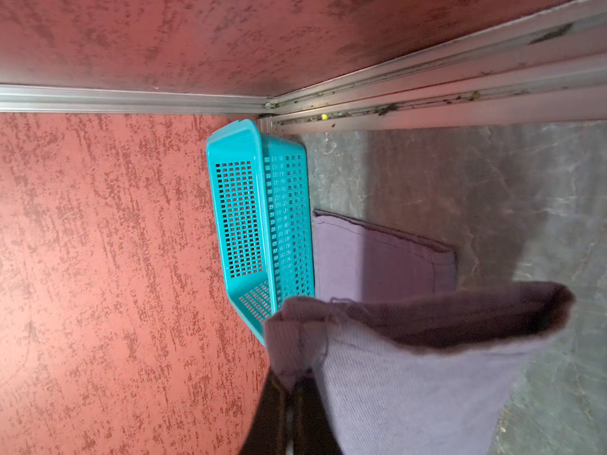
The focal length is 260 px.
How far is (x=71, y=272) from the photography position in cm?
44.5

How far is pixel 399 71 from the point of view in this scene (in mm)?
318

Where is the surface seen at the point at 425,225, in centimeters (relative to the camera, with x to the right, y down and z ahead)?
(12.6, -0.2, 27.7)

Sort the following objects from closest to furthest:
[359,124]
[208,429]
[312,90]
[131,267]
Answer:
[359,124]
[312,90]
[131,267]
[208,429]

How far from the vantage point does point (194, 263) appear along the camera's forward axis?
1.886ft

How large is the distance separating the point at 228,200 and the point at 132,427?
0.540m

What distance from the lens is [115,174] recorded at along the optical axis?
45.2 centimetres

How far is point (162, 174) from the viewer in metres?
0.499

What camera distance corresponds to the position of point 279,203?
381 millimetres

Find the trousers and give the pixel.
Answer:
[398,375]

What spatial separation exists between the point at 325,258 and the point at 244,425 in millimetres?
658

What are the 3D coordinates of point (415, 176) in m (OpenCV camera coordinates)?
(0.116, -0.051, 0.275)

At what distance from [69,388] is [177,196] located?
413 mm

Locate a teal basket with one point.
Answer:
[260, 221]

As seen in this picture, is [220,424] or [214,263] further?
[220,424]

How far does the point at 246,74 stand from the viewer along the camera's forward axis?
0.350m

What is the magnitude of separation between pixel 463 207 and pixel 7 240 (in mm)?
648

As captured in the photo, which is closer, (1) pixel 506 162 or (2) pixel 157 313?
(1) pixel 506 162

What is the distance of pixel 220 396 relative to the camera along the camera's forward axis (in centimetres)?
70.4
